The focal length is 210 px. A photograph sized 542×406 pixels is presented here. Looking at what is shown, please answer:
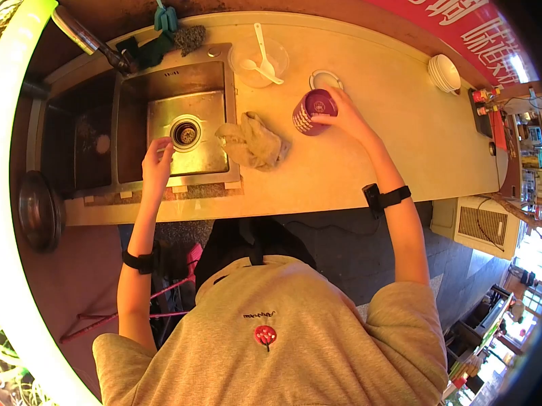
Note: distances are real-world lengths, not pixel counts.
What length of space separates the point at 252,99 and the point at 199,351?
52.7 centimetres

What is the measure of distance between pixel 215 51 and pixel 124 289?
615 mm

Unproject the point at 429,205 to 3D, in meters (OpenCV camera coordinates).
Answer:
(1.511, 0.019, 1.551)

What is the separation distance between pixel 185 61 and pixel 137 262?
521mm

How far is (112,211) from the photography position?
0.46m

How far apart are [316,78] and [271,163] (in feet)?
0.91

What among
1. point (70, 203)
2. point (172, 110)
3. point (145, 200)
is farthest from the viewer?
point (172, 110)

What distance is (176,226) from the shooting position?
131.7cm

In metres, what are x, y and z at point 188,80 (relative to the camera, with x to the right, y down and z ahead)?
(-0.249, -0.394, 0.542)

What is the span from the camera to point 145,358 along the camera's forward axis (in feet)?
0.54

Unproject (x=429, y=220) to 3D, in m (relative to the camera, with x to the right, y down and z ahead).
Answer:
(1.565, 0.160, 1.603)

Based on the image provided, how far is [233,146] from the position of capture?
1.542 feet

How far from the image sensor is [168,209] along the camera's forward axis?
486 mm

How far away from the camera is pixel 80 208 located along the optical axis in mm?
438

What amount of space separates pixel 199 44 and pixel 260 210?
49.0 centimetres

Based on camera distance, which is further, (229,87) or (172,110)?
(172,110)

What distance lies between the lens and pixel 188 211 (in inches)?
19.38

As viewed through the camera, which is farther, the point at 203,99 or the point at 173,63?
the point at 203,99

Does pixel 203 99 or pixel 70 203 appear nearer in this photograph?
pixel 70 203

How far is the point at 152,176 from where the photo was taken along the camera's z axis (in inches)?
12.05

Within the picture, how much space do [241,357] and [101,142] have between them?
0.86 metres

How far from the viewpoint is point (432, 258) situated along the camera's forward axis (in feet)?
6.16

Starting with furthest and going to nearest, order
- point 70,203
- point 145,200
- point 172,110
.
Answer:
point 172,110 → point 70,203 → point 145,200
